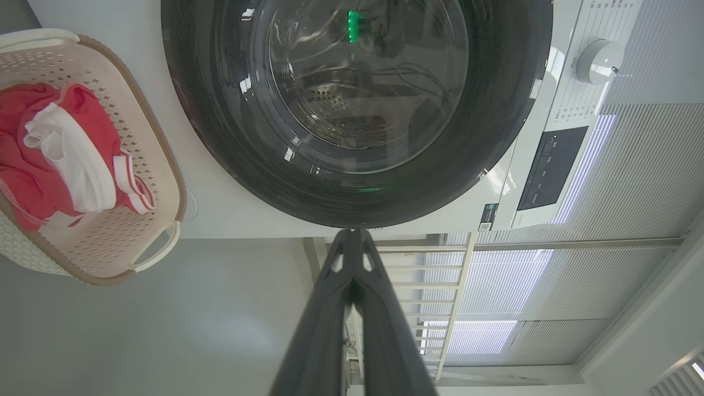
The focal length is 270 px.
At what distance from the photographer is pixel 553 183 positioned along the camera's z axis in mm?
484

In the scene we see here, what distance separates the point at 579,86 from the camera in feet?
1.254

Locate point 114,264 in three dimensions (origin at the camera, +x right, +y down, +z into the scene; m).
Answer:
(-0.345, 0.073, 0.373)

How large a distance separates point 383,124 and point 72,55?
0.435 meters

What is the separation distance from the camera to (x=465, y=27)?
340 mm

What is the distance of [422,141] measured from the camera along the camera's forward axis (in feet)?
1.402

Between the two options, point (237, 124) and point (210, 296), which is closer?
point (237, 124)

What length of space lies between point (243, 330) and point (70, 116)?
2.738 feet

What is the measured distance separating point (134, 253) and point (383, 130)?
43.5cm

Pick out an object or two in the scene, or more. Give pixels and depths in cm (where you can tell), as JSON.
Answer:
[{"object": "clothes", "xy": [32, 159]}, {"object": "door", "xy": [230, 138], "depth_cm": 40.5}]

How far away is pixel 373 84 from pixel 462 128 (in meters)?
0.154

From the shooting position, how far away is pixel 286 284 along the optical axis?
55.73 inches

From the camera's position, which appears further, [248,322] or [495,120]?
[248,322]

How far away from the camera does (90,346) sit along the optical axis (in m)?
0.434

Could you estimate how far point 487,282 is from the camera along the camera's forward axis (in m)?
2.139

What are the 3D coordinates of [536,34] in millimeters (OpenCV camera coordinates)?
(218, -216, 308)

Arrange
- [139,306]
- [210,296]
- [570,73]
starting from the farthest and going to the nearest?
1. [210,296]
2. [139,306]
3. [570,73]

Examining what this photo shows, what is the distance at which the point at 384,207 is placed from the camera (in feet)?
1.527
